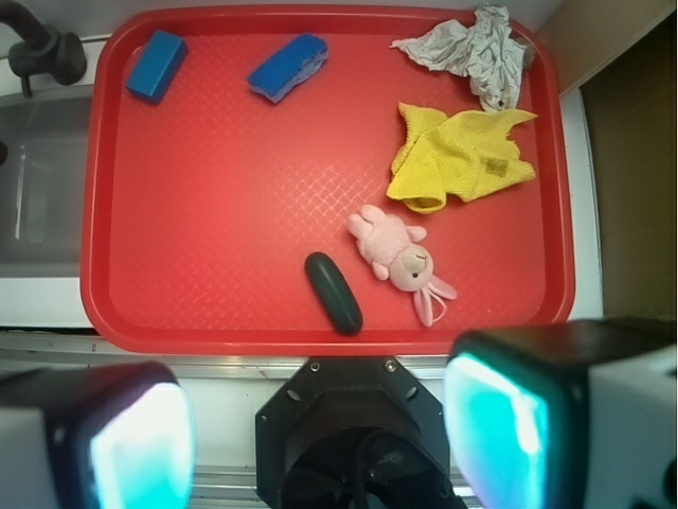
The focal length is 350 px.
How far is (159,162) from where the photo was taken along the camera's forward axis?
0.960ft

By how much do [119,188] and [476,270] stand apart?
31.0 cm

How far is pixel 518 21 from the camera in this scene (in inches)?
11.74

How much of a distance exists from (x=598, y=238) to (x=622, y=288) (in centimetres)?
5.1

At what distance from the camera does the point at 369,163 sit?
29.8cm

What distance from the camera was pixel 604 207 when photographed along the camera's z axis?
299 millimetres

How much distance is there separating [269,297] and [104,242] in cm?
14.4

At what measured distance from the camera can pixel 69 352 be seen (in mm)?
277

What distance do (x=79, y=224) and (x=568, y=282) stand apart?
0.41 metres

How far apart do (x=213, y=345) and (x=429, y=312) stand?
17.1 cm

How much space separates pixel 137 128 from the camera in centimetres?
29.4

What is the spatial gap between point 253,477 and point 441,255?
0.24 metres

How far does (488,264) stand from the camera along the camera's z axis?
0.29m

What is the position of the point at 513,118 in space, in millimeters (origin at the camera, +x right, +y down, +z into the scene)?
(167, -123, 295)

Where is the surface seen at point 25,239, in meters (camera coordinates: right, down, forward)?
(-0.257, -0.018, 0.284)

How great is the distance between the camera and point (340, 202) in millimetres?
294

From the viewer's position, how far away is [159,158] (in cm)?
29.3

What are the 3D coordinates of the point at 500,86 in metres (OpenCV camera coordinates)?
(0.156, -0.151, 0.294)
